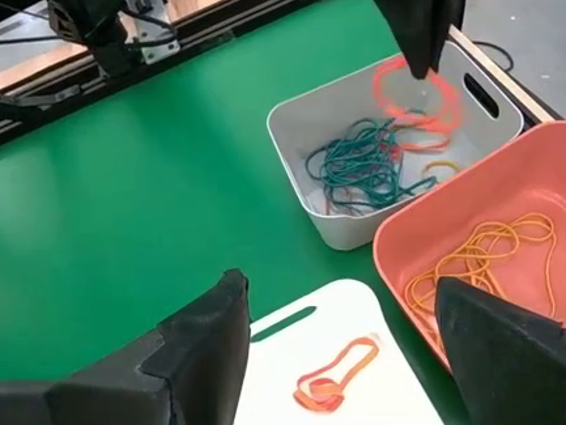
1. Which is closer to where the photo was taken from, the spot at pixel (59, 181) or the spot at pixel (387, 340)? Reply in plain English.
Closer: the spot at pixel (387, 340)
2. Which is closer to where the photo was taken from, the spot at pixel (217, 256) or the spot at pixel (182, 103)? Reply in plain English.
Closer: the spot at pixel (217, 256)
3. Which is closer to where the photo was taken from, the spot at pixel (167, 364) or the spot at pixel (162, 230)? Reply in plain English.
Closer: the spot at pixel (167, 364)
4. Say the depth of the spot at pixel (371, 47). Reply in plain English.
Estimated at 536 mm.
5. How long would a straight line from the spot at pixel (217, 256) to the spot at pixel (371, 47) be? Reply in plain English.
~329 mm
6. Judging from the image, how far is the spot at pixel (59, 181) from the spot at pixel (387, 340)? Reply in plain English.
Roughly 450 mm.
